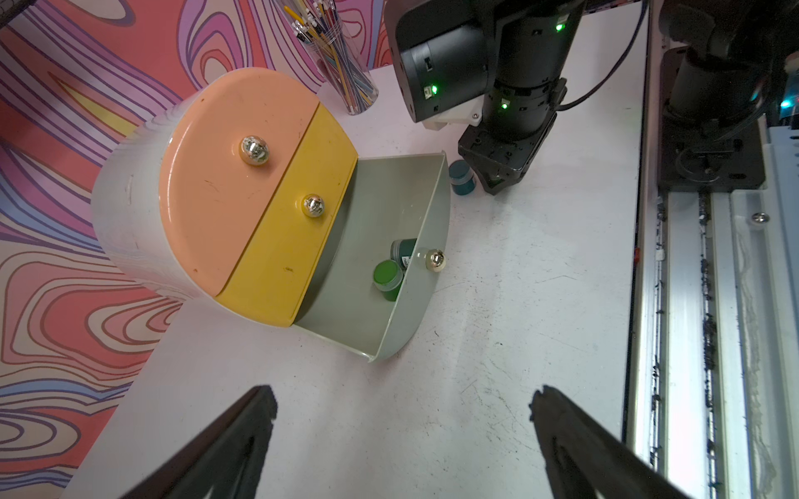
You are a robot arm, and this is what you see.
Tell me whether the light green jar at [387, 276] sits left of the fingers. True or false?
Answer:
True.
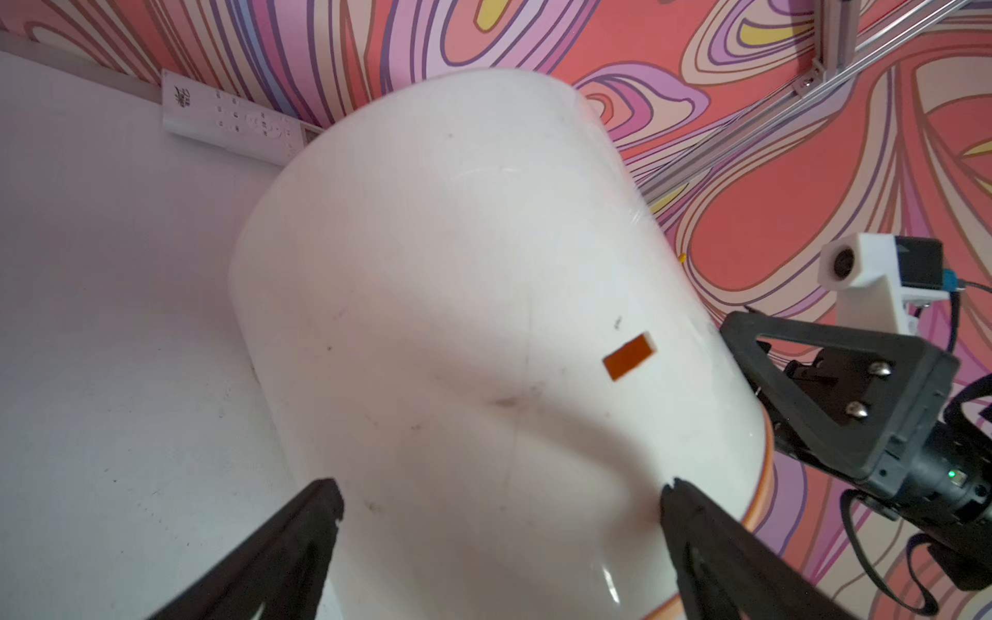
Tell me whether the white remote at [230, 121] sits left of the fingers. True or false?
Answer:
True.
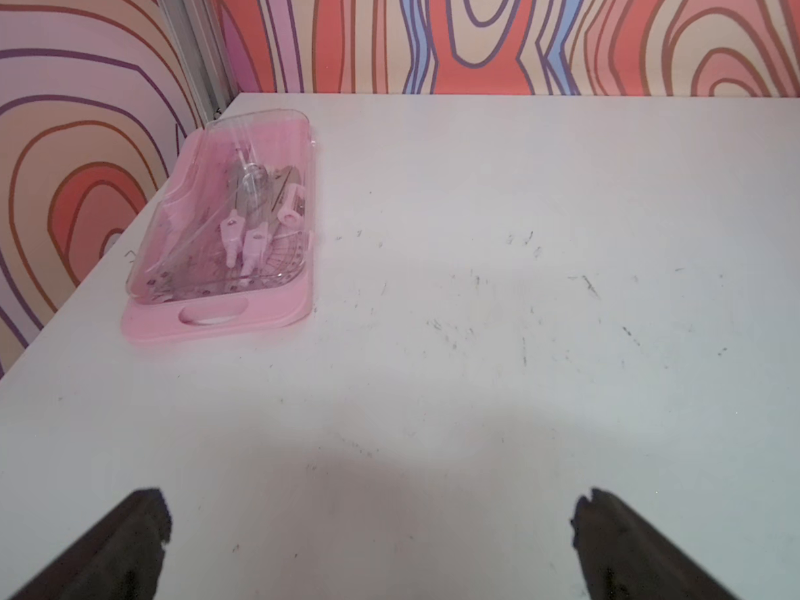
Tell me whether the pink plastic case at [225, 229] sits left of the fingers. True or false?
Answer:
True.
